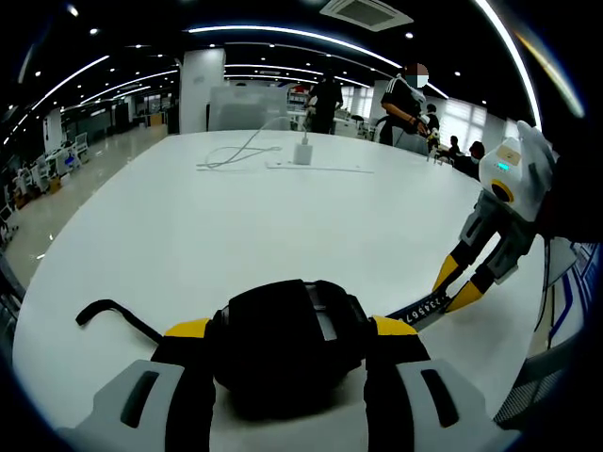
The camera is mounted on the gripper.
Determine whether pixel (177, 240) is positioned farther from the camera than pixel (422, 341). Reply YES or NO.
YES
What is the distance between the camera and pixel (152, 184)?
0.335 metres
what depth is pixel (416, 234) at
0.291 metres
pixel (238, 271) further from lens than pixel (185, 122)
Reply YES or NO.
NO
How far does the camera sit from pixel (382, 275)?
0.209 metres
